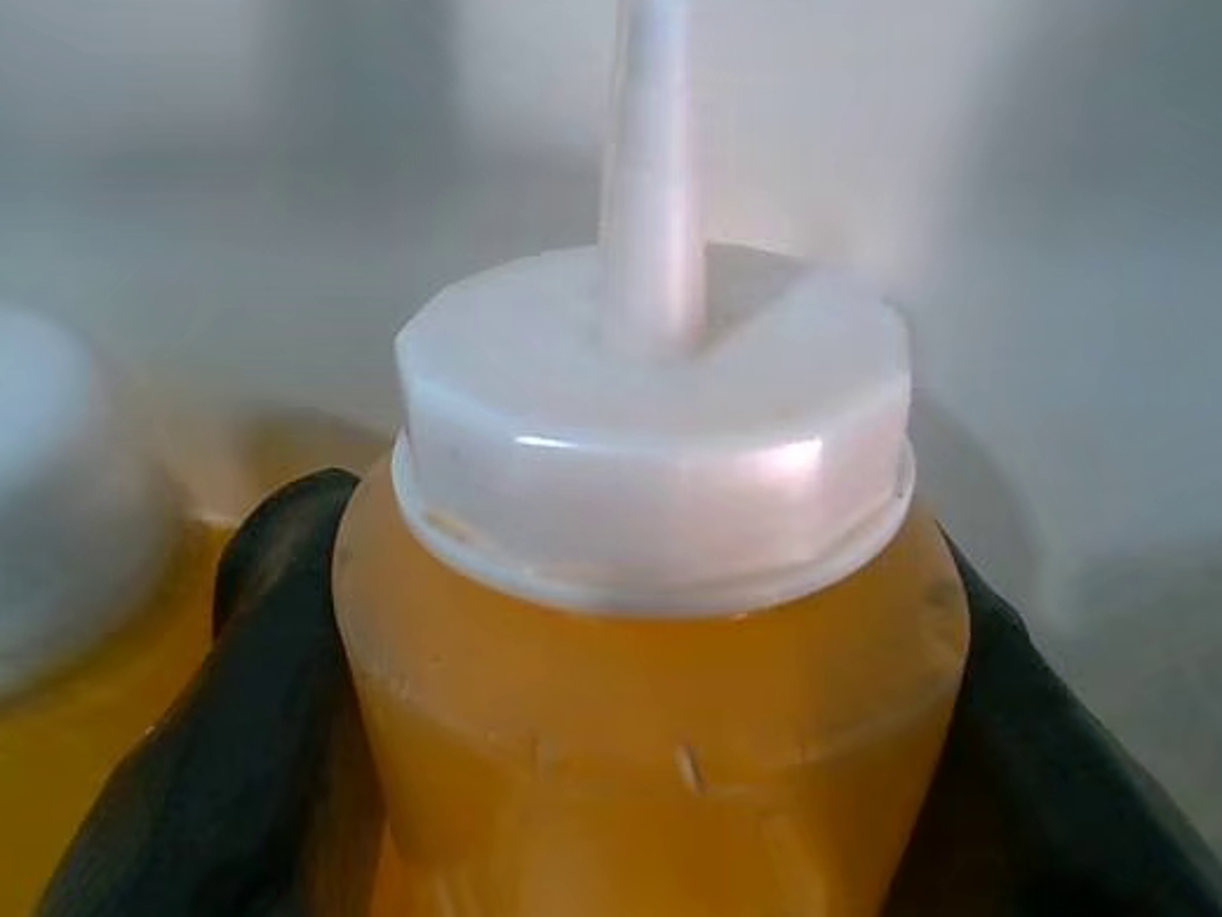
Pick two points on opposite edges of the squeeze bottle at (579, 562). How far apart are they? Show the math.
Actual size ~ 4.1 cm
Edge pixels: (340, 614), (912, 490)
Apparent size = sqrt((912 - 340)**2 + (614 - 490)**2) = 585 px
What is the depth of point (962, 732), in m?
0.060
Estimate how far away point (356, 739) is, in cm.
6.5
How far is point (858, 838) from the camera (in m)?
0.063
